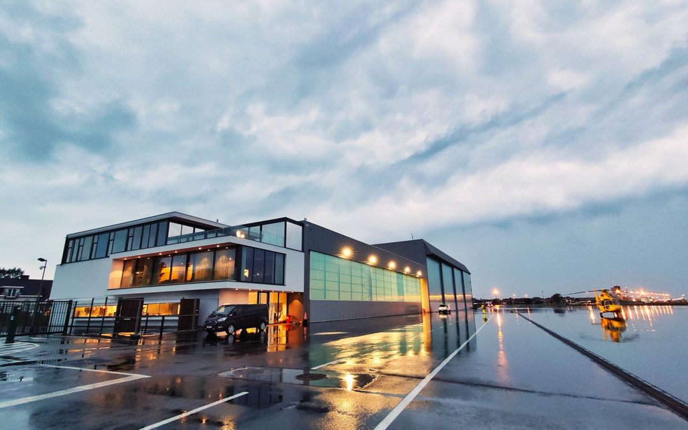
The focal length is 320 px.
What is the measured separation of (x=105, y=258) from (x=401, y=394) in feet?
132

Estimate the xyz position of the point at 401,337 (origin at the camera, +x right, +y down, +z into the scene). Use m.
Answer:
(3.06, 6.59, 17.12)

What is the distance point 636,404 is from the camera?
5621 mm

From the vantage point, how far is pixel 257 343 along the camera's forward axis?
53.1 ft

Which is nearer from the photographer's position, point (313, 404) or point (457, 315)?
point (313, 404)

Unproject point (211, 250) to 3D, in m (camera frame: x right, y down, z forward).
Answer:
(-12.18, 3.27, 29.31)

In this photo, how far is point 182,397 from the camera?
6.48 m

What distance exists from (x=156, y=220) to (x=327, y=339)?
25.1 metres

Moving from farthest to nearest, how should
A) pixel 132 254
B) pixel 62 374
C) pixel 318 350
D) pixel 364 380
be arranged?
pixel 132 254
pixel 318 350
pixel 62 374
pixel 364 380

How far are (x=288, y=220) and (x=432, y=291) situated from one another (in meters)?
41.4

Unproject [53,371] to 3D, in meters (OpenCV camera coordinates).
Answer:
(-8.42, 4.54, 9.25)

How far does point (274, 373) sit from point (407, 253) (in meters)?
55.4

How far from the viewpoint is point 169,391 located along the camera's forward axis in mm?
6930

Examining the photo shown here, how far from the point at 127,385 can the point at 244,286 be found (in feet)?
65.3

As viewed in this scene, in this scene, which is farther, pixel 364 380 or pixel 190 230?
pixel 190 230

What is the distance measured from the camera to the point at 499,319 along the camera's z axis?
3206cm

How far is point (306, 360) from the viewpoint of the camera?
10.6 metres

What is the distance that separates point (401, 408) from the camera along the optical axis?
544 centimetres

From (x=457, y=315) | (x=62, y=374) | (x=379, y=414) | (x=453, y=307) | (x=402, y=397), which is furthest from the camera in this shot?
(x=453, y=307)

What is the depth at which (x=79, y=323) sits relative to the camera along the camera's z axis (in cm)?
3406

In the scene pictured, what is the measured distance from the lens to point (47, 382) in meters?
7.92

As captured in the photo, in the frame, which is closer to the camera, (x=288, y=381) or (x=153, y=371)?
(x=288, y=381)

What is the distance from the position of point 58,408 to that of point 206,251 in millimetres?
24974
